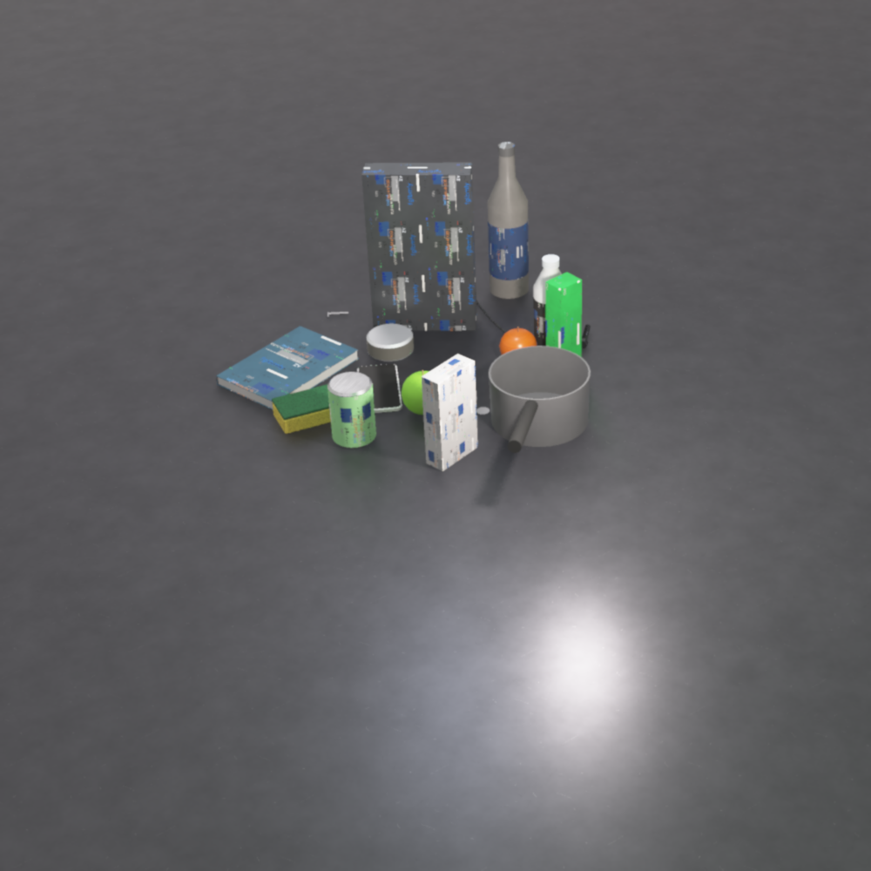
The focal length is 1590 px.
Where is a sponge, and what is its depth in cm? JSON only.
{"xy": [302, 409], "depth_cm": 270.3}
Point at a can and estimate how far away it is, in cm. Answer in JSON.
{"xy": [389, 342], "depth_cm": 287.2}
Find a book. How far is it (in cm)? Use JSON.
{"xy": [287, 366], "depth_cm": 285.1}
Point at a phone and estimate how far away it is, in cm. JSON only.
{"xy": [384, 387], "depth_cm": 279.9}
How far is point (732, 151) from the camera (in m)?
3.565
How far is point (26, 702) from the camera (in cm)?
218.6
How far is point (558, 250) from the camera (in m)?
3.212
